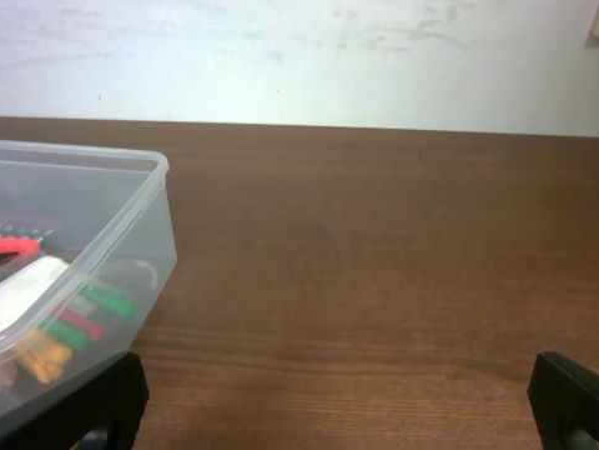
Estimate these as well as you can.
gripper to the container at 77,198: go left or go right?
Left.

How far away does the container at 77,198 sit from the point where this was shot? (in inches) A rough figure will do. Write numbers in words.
Thirteen inches.

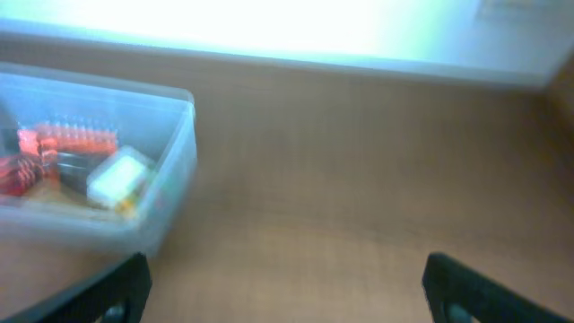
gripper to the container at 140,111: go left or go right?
Left.

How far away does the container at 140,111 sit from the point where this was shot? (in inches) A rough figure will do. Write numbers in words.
Sixteen inches.

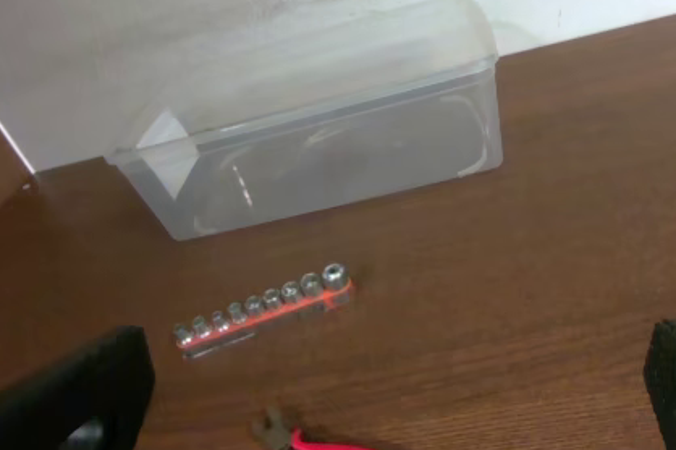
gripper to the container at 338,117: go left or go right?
Left.

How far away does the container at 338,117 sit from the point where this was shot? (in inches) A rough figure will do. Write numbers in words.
Fifteen inches.

